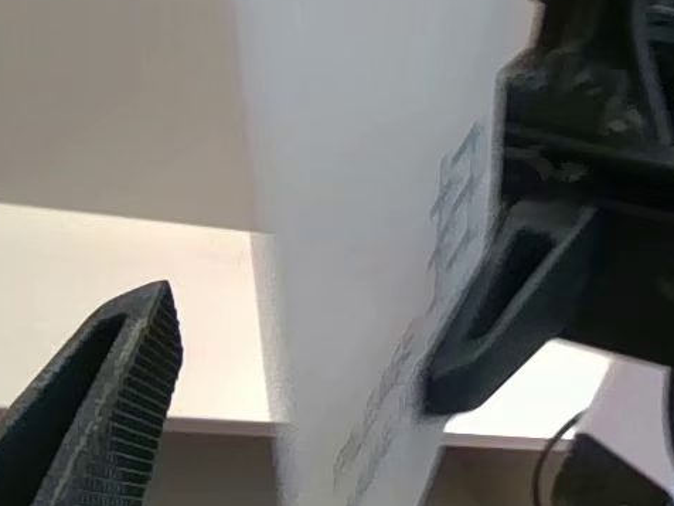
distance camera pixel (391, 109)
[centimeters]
about 11.6 centimeters
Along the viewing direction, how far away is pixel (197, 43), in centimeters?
about 116.7 centimeters
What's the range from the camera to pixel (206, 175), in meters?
about 1.234 meters
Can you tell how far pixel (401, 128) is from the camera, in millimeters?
about 120 millimeters
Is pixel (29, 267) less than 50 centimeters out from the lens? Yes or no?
no
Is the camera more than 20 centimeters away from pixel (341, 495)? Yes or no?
no
